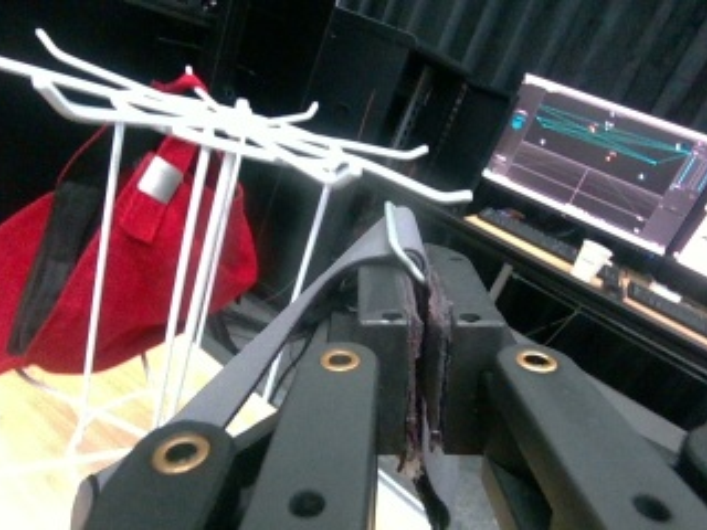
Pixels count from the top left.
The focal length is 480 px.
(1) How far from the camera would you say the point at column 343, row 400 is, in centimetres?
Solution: 6 centimeters
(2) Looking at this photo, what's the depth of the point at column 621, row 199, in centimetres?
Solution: 141 centimeters
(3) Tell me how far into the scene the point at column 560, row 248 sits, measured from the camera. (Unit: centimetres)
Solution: 140 centimeters
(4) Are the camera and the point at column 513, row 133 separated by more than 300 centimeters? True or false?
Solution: False
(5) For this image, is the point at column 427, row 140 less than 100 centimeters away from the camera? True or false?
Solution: False
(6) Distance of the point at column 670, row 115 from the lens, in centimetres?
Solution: 165 centimeters
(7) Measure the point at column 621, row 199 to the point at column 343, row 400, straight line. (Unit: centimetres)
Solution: 158 centimeters
